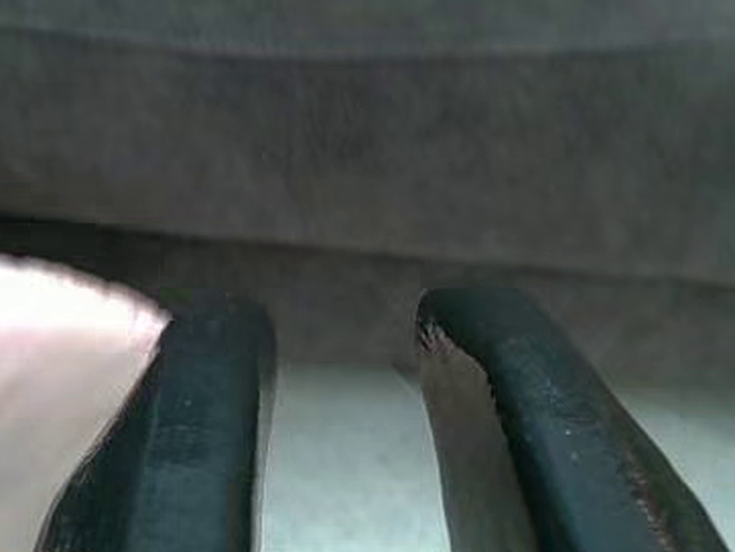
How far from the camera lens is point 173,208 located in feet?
1.29

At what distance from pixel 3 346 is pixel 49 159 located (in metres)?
0.10

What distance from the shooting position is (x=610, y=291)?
0.45 meters

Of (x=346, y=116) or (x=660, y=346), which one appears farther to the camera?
(x=660, y=346)

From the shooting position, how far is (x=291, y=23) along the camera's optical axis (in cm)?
32.3

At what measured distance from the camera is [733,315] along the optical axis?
463 millimetres

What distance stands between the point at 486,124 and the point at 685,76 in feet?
0.27

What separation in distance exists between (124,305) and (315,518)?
0.28m

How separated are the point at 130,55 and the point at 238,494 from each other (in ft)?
0.99

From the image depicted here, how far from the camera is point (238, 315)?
0.273ft

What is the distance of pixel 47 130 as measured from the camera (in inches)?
13.84

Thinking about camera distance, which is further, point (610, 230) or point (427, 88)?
point (610, 230)

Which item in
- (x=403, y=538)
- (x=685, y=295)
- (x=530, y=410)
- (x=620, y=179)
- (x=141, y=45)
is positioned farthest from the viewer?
(x=403, y=538)

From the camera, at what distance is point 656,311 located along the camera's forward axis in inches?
18.22

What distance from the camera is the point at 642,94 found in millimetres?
350

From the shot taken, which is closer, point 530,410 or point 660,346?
point 530,410

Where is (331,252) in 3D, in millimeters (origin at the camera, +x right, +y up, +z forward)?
(-19, 13, 423)

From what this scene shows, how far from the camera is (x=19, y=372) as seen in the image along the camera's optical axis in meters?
0.31

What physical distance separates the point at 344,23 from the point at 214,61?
2.19 inches

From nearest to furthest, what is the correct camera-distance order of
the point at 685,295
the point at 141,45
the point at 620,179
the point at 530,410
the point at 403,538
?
the point at 530,410
the point at 141,45
the point at 620,179
the point at 685,295
the point at 403,538

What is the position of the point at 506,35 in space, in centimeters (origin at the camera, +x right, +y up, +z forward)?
(5.5, 9.7, 33.1)

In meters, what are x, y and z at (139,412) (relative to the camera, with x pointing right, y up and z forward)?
(-0.019, -0.011, 0.067)
